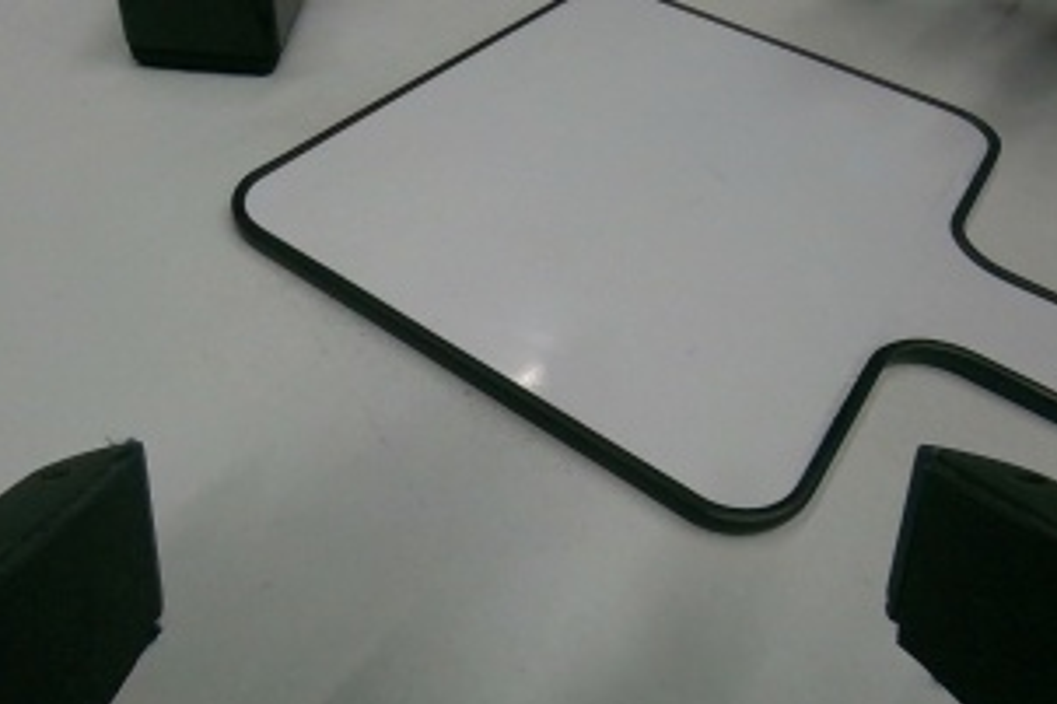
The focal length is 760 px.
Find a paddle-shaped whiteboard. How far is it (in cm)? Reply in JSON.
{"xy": [638, 215], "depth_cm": 21.2}
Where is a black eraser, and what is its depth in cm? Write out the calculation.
Pixel: (222, 47)
Edges: (127, 36), (288, 36)
Apparent size = 288 - 127 = 161 px
Physical size ≈ 5.1 cm
Depth = focal length * physical size / apparent size = 760 * 5.1 / 161 = 24.1 cm
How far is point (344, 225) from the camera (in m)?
0.202
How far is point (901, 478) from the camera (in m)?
0.164
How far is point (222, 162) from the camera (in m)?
0.220
